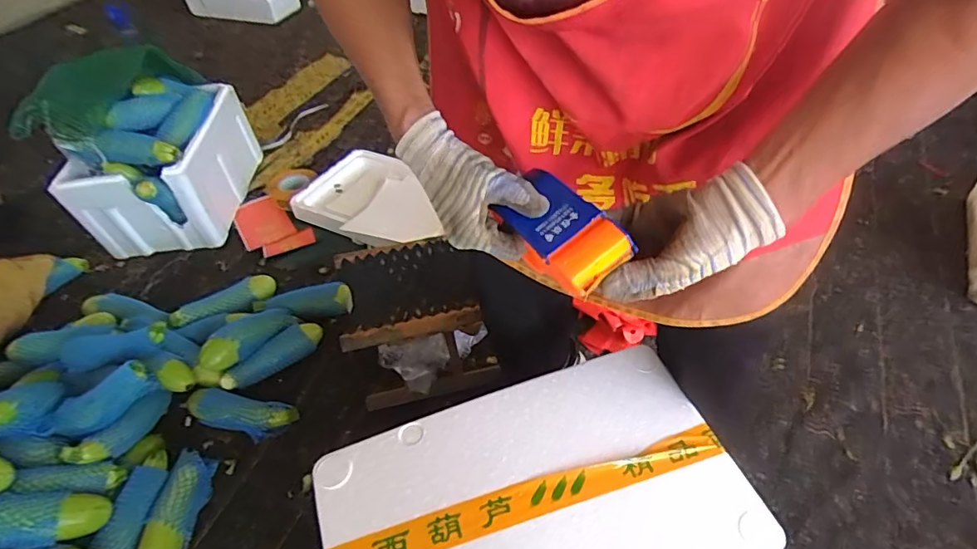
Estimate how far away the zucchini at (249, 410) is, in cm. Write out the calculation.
Edge pixels: (187, 398), (294, 422)
Real size ≈ 21.2 cm
Size in pixels = sqrt((294 - 187)^2 + (422 - 398)^2) = 110 px
Focal length ≈ 530 px
Distance from the camera = focal length * real size / size in pixels = 530 * 21.2 / 110 = 102.1 cm
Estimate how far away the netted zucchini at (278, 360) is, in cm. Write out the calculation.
Edge pixels: (223, 388), (320, 326)
Real size ≈ 24.1 cm
Size in pixels = sqrt((320 - 223)^2 + (388 - 326)^2) = 115 px
Distance from the camera = focal length * real size / size in pixels = 530 * 24.1 / 115 = 111.1 cm
